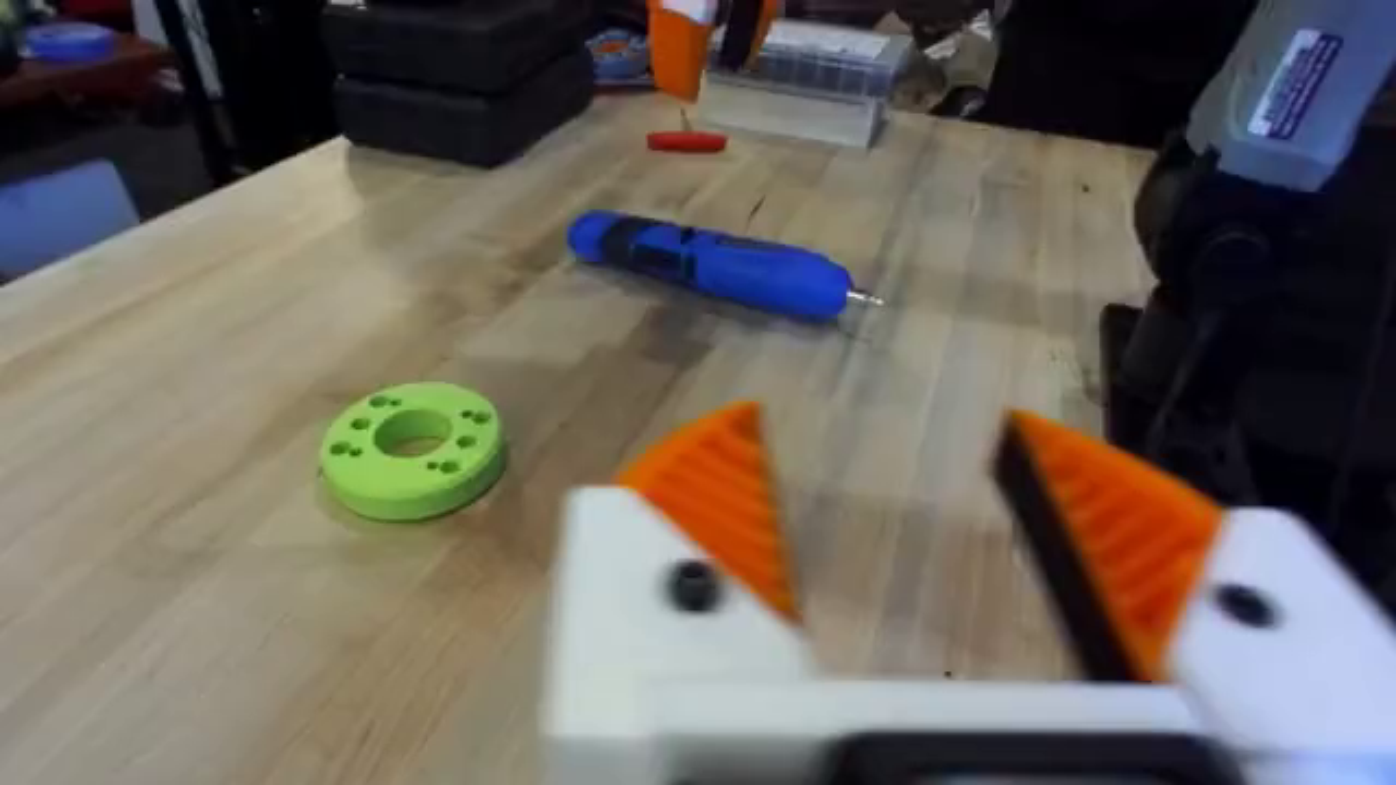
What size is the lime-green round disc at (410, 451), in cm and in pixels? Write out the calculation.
True size ≈ 8.8 cm
Edges: (321, 451), (502, 451)
Size in the image = 502 - 321 = 181 px
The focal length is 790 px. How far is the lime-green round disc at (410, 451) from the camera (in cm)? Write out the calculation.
Depth = focal length · true size / size in the image = 790 · 8.8 / 181 = 38.4 cm
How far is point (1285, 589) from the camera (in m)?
0.106
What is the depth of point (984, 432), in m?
0.455
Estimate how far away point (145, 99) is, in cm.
294.6
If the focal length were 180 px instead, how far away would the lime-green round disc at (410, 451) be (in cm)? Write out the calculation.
Depth = focal length · true size / size in the image = 180 · 8.8 / 181 = 8.8 cm
